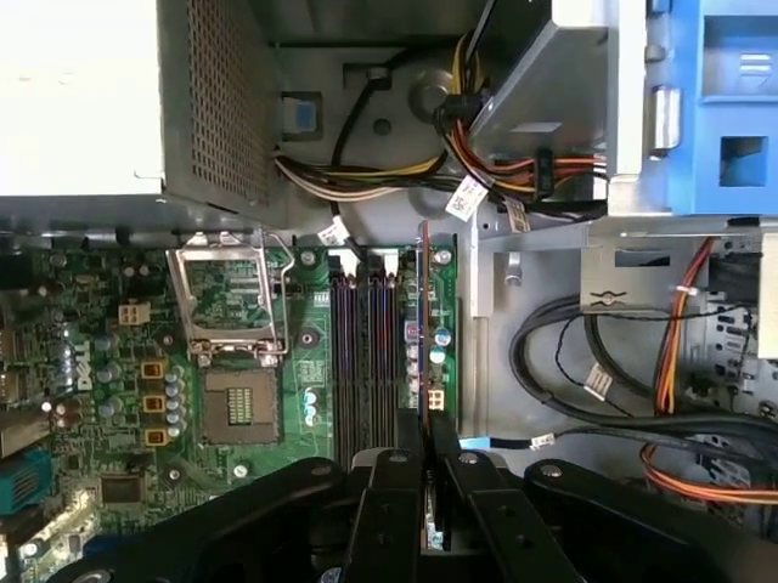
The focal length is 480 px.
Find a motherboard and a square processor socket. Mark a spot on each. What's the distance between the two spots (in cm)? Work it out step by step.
Motherboard: at (134, 418), depth ≈ 26.0 cm
Square processor socket: at (238, 400), depth ≈ 26.0 cm
Difference across the image ≈ 5.9 cm
Depth difference = 26.0 - 26.0 = 0.0 cm
Total distance = √(difference across the image² + depth difference²) = √(5.9² + 0.0²) = 5.9 cm
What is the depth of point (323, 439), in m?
0.265
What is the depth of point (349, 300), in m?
0.253
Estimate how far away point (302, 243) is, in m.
0.263
